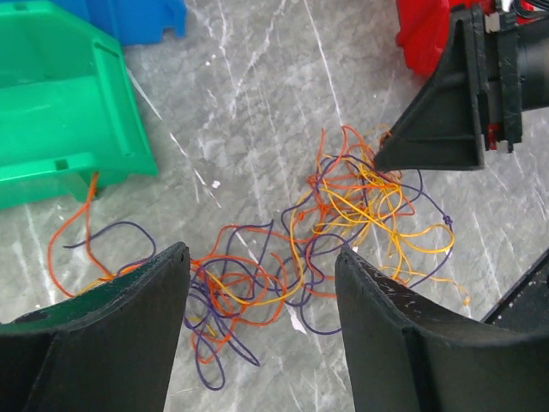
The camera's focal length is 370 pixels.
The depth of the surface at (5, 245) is 0.275 meters.
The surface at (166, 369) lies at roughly 0.119 meters from the camera.
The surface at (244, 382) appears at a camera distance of 0.295 meters.
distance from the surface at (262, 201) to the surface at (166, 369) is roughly 0.227 meters
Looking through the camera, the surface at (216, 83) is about 0.355 meters away.
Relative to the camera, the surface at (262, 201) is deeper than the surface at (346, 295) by 0.213 meters.
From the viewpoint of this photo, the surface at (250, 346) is 0.304 meters away.
